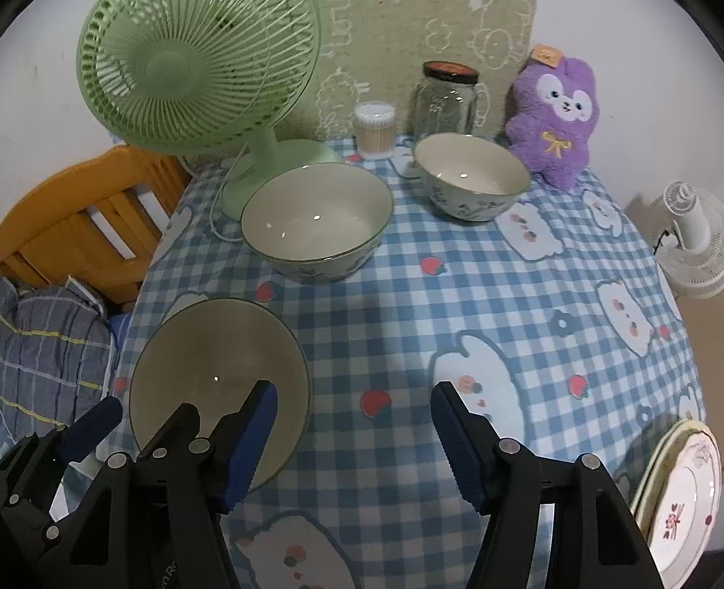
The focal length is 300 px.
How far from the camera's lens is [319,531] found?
161 mm

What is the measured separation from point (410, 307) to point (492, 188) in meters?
0.181

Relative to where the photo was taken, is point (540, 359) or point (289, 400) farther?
point (540, 359)

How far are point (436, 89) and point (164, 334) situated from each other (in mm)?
375

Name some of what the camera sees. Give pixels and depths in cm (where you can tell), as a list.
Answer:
- purple plush toy (557, 119): 29.0 cm
- small white fan (699, 240)
- green desk fan (201, 71)
- glass jar (445, 100)

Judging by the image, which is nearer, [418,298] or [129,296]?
[418,298]

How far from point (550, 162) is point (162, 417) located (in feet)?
1.693

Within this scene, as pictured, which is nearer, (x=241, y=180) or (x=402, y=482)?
(x=402, y=482)

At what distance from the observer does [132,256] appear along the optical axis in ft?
1.847

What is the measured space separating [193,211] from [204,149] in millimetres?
148

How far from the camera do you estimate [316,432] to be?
20.3 centimetres

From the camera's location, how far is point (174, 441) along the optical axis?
0.098 m

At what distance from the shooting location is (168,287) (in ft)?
0.925

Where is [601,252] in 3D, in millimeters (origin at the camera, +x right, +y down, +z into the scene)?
(311, -59, 292)

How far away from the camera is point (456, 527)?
158mm

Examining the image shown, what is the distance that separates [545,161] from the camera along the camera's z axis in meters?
0.334

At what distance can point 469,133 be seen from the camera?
336mm

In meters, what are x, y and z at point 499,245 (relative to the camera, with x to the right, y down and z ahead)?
(0.150, -0.055, 0.298)
